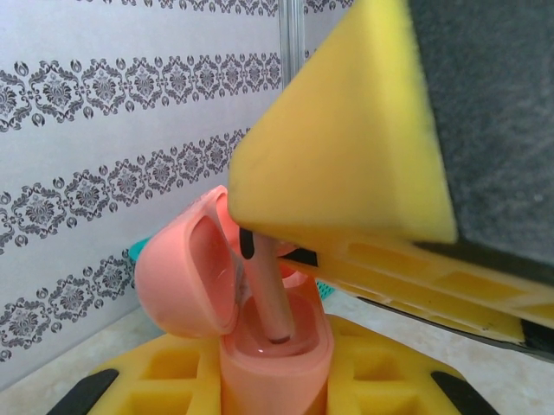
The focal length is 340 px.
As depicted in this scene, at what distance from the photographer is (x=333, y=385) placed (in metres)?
0.058

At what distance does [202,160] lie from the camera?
60.4 centimetres

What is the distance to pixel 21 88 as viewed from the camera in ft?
1.245

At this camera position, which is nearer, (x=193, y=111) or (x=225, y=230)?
(x=225, y=230)

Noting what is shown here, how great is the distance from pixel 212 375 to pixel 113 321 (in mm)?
540

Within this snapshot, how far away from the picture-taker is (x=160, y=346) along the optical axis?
6.9 cm

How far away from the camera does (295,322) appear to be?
0.226 feet

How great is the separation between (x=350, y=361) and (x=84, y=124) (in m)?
0.477

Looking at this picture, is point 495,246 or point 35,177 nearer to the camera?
point 495,246

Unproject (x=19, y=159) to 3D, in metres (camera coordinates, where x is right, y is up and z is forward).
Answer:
(-0.293, 0.059, 0.392)

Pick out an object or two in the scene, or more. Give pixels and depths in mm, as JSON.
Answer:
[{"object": "pink charging case", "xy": [277, 367], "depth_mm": 56}]

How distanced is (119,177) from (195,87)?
194 mm

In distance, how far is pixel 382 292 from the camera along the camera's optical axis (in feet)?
0.249

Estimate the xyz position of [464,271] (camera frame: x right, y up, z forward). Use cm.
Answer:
(2.2, -0.7, 3.8)

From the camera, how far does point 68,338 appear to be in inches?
18.72

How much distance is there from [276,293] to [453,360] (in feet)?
1.488

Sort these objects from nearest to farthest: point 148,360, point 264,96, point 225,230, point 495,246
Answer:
point 495,246, point 148,360, point 225,230, point 264,96

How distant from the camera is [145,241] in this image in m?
0.537
